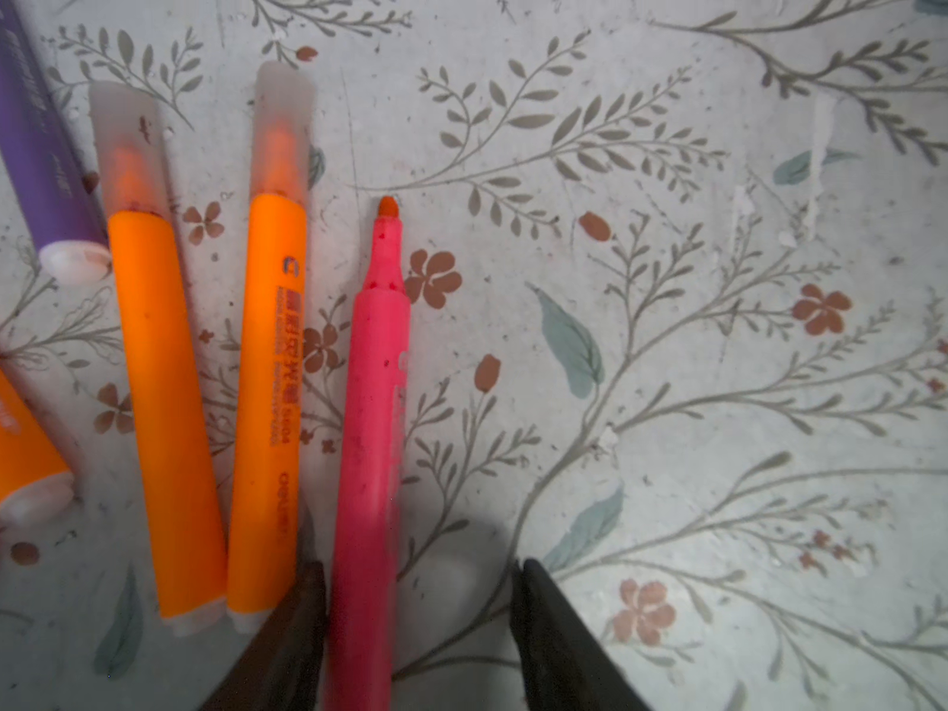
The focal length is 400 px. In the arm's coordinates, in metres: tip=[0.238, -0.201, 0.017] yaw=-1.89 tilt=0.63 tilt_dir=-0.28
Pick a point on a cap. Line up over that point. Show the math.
Cap: pixel (283, 99)
Spot straight below the gripper: (420, 570)
Gap right in the picture ≈ -0.040 m
Gap up in the picture ≈ 0.123 m
Picture right, in the arm's axes = (cos(yaw), sin(yaw)) = (cos(-1.89), sin(-1.89)) = (-0.314, -0.949)
Picture up, in the arm's axes = (-sin(yaw), cos(yaw)) = (0.949, -0.314)
Move = gap right × picture right + gap up × picture up = -0.040 × (-0.314, -0.949) + 0.123 × (0.949, -0.314) = (0.129, -0.001) m
Target = tip + move = (0.238, -0.201) + (0.129, -0.001) = (0.367, -0.202) m
Length of the move = √(0.129² + (-0.001)²) = 0.129 m
Lined up already (within 0.02 m)? 0.129 ≥ 0.02, so no
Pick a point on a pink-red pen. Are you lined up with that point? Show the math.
Pink-red pen: pixel (362, 613)
Spot straight below the gripper: (420, 570)
Gap right in the picture ≈ -0.012 m
Gap up in the picture ≈ -0.004 m
Picture right, in the arm's axes = (cos(yaw), sin(yaw)) = (cos(-1.89), sin(-1.89)) = (-0.314, -0.949)
Picture up, in the arm's axes = (-sin(yaw), cos(yaw)) = (0.949, -0.314)
Move = gap right × picture right + gap up × picture up = -0.012 × (-0.314, -0.949) + (-0.004) × (0.949, -0.314) = (0.000, 0.013) m
Target = tip + move = (0.238, -0.201) + (0.000, 0.013) = (0.238, -0.188) m
Length of the move = √(0.000² + 0.013²) = 0.013 m
Lined up (within 0.02 m)? 0.013 < 0.02, so yes
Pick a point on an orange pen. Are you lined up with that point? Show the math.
Orange pen: pixel (263, 509)
Spot straight below the gripper: (420, 570)
Gap right in the picture ≈ -0.036 m
Gap up in the picture ≈ 0.017 m
Picture right, in the arm's axes = (cos(yaw), sin(yaw)) = (cos(-1.89), sin(-1.89)) = (-0.314, -0.949)
Picture up, in the arm's axes = (-sin(yaw), cos(yaw)) = (0.949, -0.314)
Move = gap right × picture right + gap up × picture up = -0.036 × (-0.314, -0.949) + 0.017 × (0.949, -0.314) = (0.027, 0.029) m
Target = tip + move = (0.238, -0.201) + (0.027, 0.029) = (0.265, -0.172) m
Length of the move = √(0.027² + 0.029²) = 0.040 m
Lined up (within 0.02 m)? 0.040 ≥ 0.02, so no
